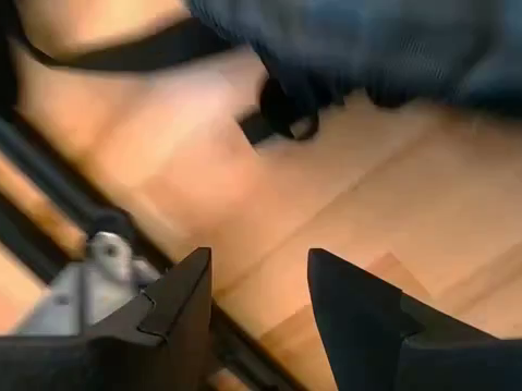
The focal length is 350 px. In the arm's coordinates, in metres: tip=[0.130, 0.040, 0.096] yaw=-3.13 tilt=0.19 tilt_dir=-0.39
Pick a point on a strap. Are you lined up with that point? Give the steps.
Strap: pixel (112, 49)
Going straight down, the gripper lands at: (277, 182)
Error right in the image ≈ -0.095 m
Error up in the image ≈ 0.076 m
Image right, in the arm's axes = (cos(yaw), sin(yaw)) = (cos(-3.13), sin(-3.13)) = (-1.000, -0.012)
Image up, in the arm's axes = (-sin(yaw), cos(yaw)) = (0.012, -1.000)
Move = error right × image right + error up × image up = -0.095 × (-1.000, -0.012) + 0.076 × (0.012, -1.000) = (0.096, -0.075) m
Target = tip + move = (0.130, 0.040) + (0.096, -0.075) = (0.226, -0.035) m
Distance to move = √(0.096² + (-0.075)²) = 0.122 m
Lined up (within 0.02 m)? 0.122 ≥ 0.02, so no
